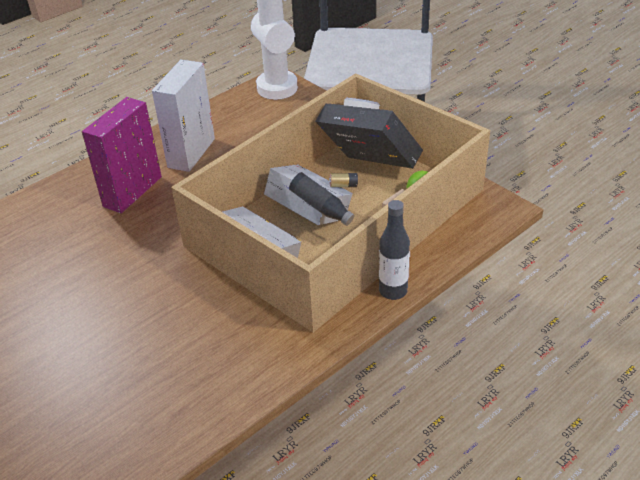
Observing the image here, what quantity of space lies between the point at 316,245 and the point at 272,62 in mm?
655

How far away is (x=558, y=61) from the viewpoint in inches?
147.71

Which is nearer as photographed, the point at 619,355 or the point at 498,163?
the point at 619,355

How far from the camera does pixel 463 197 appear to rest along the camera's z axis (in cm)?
188.7

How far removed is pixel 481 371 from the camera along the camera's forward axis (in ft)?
7.981

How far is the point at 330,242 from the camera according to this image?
1826 millimetres

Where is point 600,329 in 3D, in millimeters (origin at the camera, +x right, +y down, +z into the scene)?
(874, 279, 2537)

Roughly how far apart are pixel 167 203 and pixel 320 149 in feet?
1.330

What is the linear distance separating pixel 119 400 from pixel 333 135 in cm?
82.4

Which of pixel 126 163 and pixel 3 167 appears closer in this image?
pixel 126 163

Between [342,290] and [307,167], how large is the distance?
490 millimetres

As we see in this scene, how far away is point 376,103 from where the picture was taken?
1.950 metres

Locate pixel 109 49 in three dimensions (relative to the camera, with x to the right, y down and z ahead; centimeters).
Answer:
(-103.5, -93.6, 400.3)

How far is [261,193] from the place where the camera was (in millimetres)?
1950

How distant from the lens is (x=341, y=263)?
62.81 inches

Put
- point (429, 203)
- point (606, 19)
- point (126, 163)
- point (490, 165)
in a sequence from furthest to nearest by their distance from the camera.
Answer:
1. point (606, 19)
2. point (490, 165)
3. point (126, 163)
4. point (429, 203)

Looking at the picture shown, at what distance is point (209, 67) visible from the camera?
3.835m
